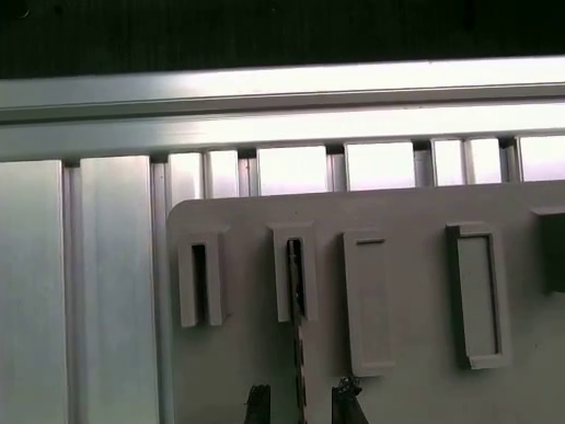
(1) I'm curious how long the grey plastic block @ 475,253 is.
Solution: About 5.9 centimetres
